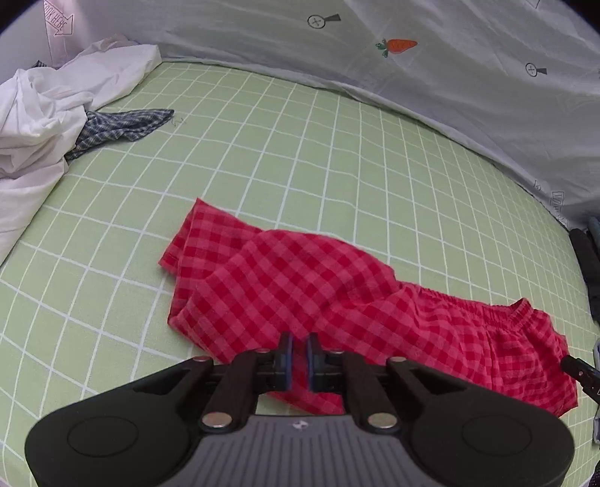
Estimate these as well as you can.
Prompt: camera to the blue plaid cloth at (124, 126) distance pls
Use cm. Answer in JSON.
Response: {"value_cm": 25.3}

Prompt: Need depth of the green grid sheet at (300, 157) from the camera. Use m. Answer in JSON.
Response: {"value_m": 0.303}

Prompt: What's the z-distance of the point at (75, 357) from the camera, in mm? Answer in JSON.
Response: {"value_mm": 157}

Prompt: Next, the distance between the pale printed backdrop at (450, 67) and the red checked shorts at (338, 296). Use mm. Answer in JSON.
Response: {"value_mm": 467}

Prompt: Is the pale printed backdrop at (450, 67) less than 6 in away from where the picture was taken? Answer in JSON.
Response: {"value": false}

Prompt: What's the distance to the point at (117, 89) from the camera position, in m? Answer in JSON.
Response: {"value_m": 0.283}

